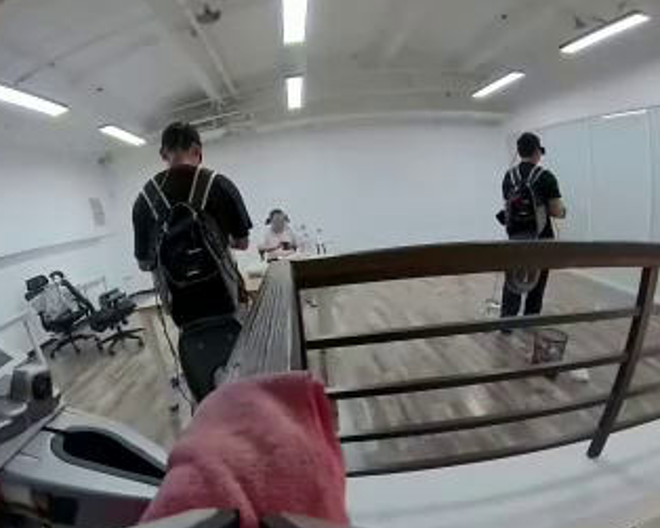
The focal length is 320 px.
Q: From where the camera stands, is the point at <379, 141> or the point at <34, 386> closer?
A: point at <34, 386>
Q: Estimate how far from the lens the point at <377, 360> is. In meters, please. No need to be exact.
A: 2.2
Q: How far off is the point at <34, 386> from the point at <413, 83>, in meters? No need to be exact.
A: 6.4
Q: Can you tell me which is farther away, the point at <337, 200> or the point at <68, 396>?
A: point at <337, 200>
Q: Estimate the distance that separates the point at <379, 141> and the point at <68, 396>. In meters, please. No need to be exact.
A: 5.9
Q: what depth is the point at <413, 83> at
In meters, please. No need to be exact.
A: 5.5
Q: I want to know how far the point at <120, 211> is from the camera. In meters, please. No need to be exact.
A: 5.3
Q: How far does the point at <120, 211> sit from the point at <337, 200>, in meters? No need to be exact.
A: 4.0
